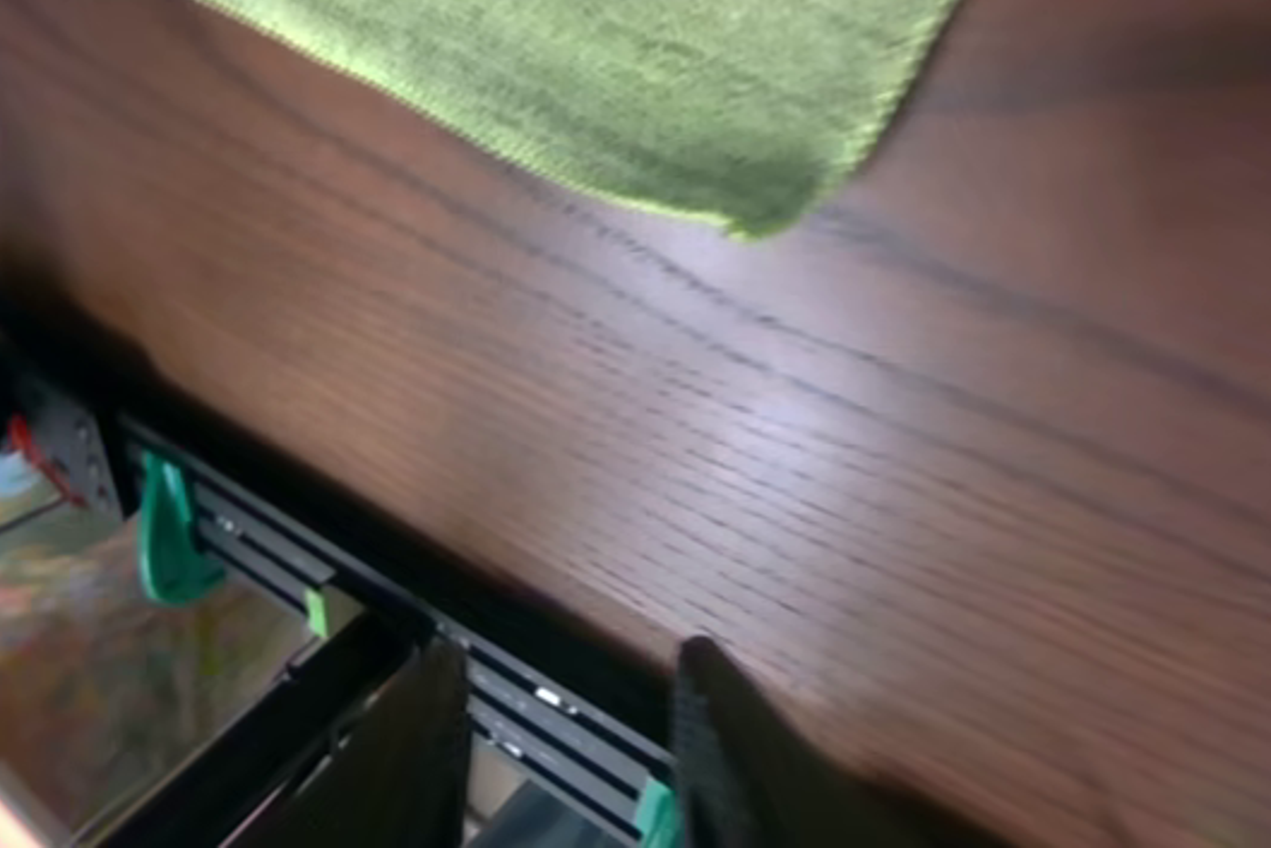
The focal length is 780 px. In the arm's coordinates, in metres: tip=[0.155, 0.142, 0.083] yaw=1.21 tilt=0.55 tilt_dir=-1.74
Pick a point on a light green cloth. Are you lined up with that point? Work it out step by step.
Light green cloth: pixel (695, 99)
Where the gripper would land: (805, 374)
Gap right in the picture ≈ -0.031 m
Gap up in the picture ≈ 0.054 m
Picture right, in the arm's axes = (cos(yaw), sin(yaw)) = (cos(1.21), sin(1.21)) = (0.353, 0.936)
Picture up, in the arm's axes = (-sin(yaw), cos(yaw)) = (-0.936, 0.353)
Move = gap right × picture right + gap up × picture up = -0.031 × (0.353, 0.936) + 0.054 × (-0.936, 0.353) = (-0.061, -0.010) m
Goal = tip + move = (0.155, 0.142) + (-0.061, -0.010) = (0.094, 0.132) m
Length of the move = √((-0.061)² + (-0.010)²) = 0.062 m
Lined up (within 0.02 m)? 0.062 ≥ 0.02, so no
